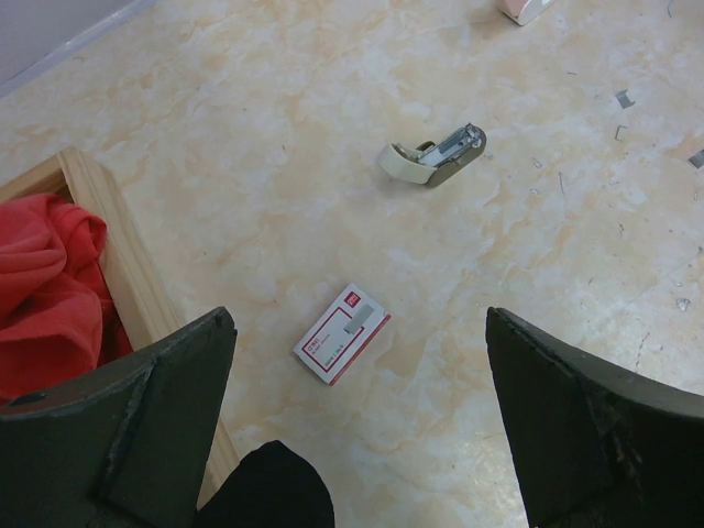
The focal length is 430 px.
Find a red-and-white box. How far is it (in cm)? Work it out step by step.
Location: (345, 329)
Endpoints: (311, 368), (371, 299)
Size in pixels = sqrt((371 - 311)^2 + (368 - 299)^2) = 91 px
True size: about 6.7 cm
Distance = focal length * true size / size in pixels = 430 * 6.7 / 91 = 31.7 cm
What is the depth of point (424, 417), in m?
0.304
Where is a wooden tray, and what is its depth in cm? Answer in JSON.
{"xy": [72, 175], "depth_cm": 34.7}
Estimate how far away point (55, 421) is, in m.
0.063
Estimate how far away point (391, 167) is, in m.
0.295
